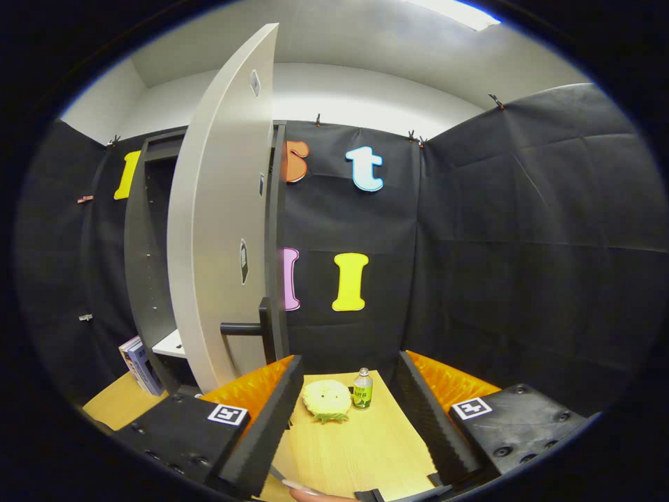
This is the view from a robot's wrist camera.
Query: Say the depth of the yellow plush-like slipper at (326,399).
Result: Approximately 22.1 inches.
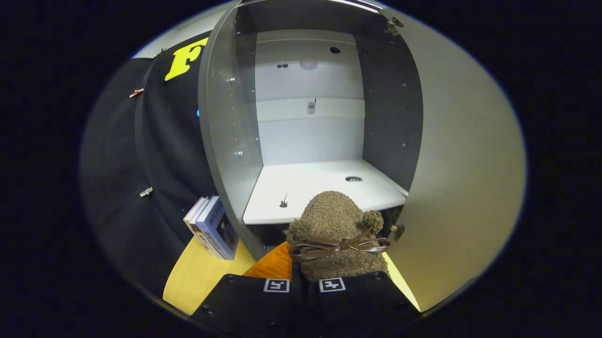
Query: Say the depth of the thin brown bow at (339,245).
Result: Approximately 4.2 inches.
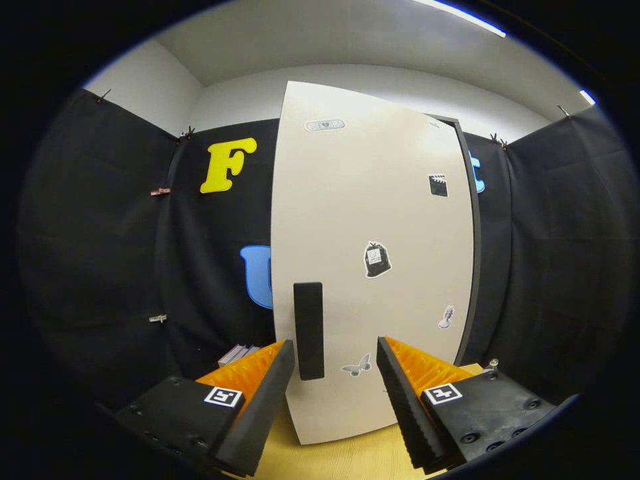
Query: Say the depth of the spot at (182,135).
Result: Approximately 34.2 inches.
